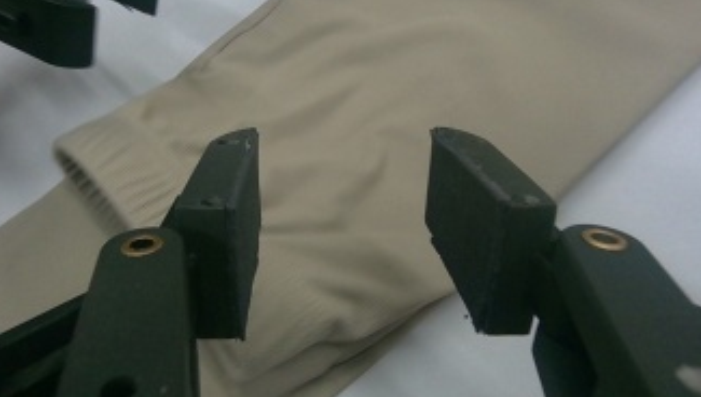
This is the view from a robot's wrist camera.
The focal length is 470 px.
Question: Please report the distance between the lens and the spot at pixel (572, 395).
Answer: Approximately 6.8 cm.

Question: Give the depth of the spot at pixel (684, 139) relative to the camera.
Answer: It's about 17.1 cm away.

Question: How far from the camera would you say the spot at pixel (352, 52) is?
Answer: Roughly 21.7 cm from the viewpoint.

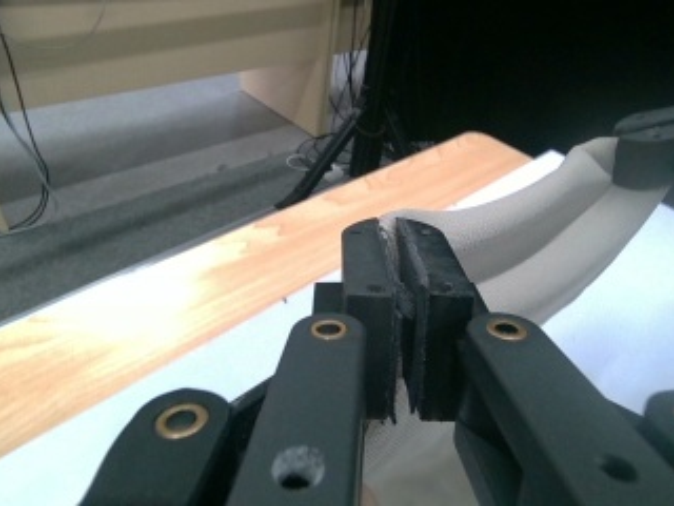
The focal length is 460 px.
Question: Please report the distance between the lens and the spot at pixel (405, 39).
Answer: Approximately 132.8 cm.

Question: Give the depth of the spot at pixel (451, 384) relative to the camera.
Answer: It's about 8.1 cm away.

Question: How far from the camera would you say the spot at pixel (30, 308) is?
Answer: Roughly 112.1 cm from the viewpoint.

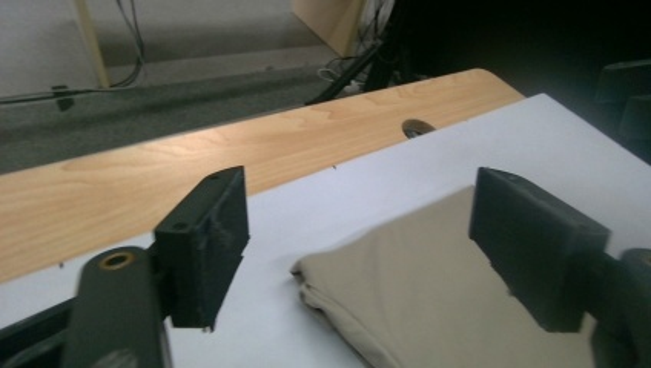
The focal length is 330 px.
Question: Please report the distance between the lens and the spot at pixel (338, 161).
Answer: Approximately 33.1 cm.

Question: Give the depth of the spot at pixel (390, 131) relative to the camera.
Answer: It's about 38.3 cm away.

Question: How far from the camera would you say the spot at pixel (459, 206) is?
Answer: Roughly 29.9 cm from the viewpoint.

